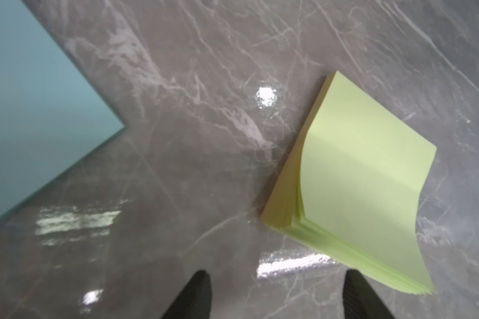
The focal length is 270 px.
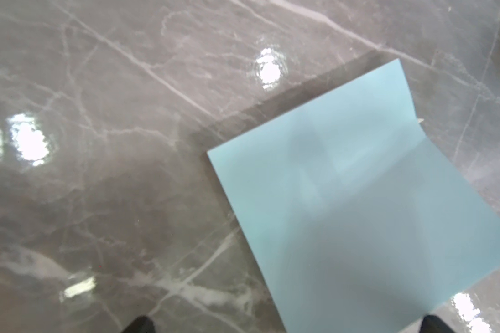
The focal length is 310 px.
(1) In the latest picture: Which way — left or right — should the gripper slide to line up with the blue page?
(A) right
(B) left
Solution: (A) right
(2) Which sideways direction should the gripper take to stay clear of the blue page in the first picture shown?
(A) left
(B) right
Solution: (B) right
